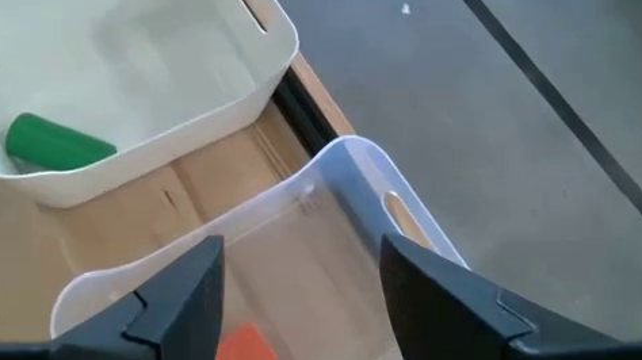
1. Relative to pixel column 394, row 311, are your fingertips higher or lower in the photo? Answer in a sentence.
The fingertips are higher in the photo.
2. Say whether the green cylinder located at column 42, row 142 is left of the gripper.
Yes.
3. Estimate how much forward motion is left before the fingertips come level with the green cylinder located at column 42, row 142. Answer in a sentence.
In the pointing direction, the distance still to close between the jaws and the green cylinder located at column 42, row 142 is 16.9 cm.
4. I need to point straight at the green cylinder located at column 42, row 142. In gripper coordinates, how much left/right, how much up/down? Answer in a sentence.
The in-plane displacement from the gripper axis to the green cylinder located at column 42, row 142 amounts to 15.1 cm to the left and 2.1 cm down.
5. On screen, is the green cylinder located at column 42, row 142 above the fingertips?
Yes.
